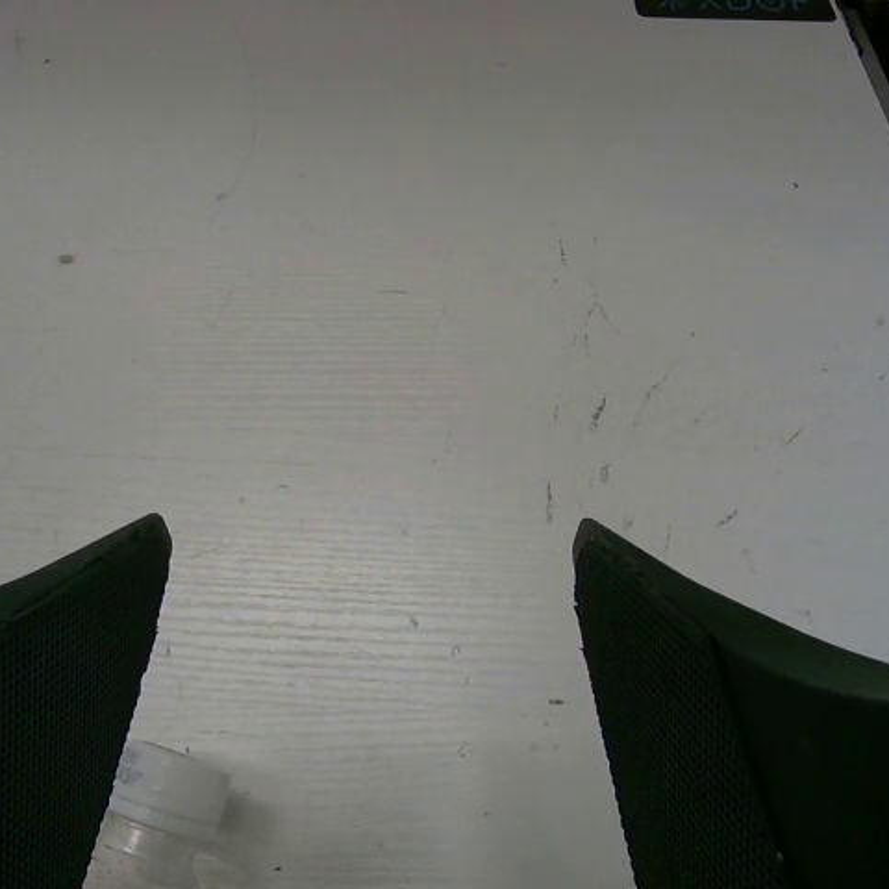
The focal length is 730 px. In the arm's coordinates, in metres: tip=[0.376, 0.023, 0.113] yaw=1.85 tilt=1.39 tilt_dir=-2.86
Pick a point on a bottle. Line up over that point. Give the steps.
Bottle: pixel (158, 838)
Going straight down, the gripper lands at: (380, 654)
Gap right in the picture ≈ -0.053 m
Gap up in the picture ≈ -0.055 m
Picture right, in the arm's axes = (cos(yaw), sin(yaw)) = (cos(1.85), sin(1.85)) = (-0.276, 0.961)
Picture up, in the arm's axes = (-sin(yaw), cos(yaw)) = (-0.961, -0.276)
Move = gap right × picture right + gap up × picture up = -0.053 × (-0.276, 0.961) + (-0.055) × (-0.961, -0.276) = (0.067, -0.036) m
New position = tip + move = (0.376, 0.023) + (0.067, -0.036) = (0.443, -0.013) m
Length of the move = √(0.067² + (-0.036)²) = 0.076 m
Already lined up (within 0.02 m)? 0.076 ≥ 0.02, so no
